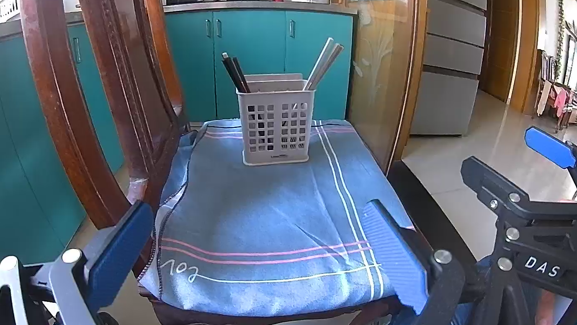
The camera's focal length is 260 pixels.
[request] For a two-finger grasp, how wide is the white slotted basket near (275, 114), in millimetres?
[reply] 131 mm.
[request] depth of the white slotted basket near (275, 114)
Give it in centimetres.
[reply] 46.6 cm.
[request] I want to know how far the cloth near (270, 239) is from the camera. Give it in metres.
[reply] 0.333 m.
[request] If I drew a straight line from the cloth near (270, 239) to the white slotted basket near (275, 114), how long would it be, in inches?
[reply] 8.8 in.
